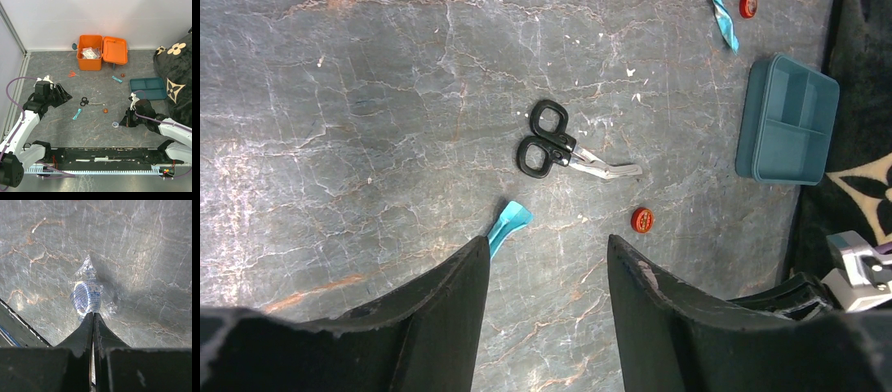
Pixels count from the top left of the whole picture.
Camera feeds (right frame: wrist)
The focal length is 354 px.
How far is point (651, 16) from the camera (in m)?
0.330
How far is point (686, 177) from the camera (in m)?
0.400
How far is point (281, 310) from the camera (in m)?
0.207
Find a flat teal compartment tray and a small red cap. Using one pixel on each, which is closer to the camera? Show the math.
Flat teal compartment tray: at (787, 131), depth ≈ 51.2 cm
Small red cap: at (640, 219), depth ≈ 36.0 cm
Compare the depths: 36.0 < 51.2
Closer: small red cap
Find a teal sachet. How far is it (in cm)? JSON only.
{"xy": [510, 222], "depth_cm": 27.3}
